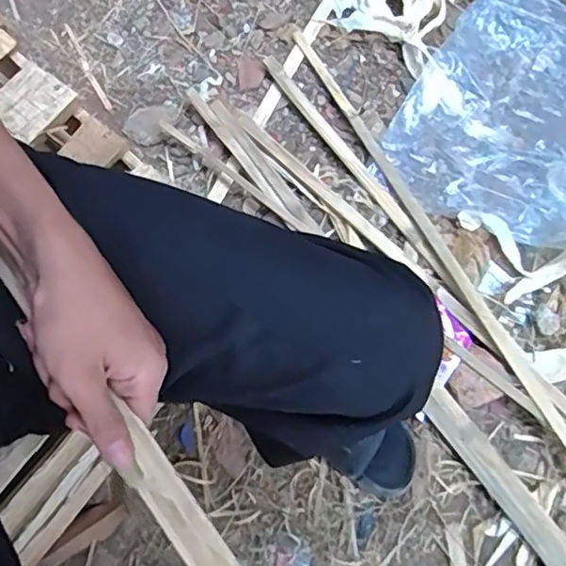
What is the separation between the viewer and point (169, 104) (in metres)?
0.93

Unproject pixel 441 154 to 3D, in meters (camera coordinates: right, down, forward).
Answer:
(0.260, -0.214, 0.945)

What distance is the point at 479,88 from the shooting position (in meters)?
0.96

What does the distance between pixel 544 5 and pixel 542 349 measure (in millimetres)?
626

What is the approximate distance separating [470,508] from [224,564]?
545mm

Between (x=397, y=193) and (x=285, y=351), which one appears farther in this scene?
(x=397, y=193)

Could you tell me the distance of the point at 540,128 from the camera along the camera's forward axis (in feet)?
3.17

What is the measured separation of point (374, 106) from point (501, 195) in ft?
0.83

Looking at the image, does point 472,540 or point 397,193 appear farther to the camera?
point 397,193

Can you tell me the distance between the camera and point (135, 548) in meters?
0.77

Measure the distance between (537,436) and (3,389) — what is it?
0.70m

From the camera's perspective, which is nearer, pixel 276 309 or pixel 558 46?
pixel 276 309

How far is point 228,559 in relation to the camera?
0.36 meters

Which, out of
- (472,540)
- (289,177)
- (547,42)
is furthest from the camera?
(547,42)

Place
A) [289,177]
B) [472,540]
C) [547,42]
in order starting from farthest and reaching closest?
[547,42] > [289,177] > [472,540]

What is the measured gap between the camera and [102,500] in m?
0.78

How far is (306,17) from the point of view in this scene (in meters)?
1.00

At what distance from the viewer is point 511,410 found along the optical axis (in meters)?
0.85

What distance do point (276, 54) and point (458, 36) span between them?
327 mm

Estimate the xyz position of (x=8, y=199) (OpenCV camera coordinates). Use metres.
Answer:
(-0.164, -0.051, 0.347)

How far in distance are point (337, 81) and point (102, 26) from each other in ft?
1.38

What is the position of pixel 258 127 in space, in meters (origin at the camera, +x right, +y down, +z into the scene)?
(-0.040, -0.251, 0.909)

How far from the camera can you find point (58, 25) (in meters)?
0.96
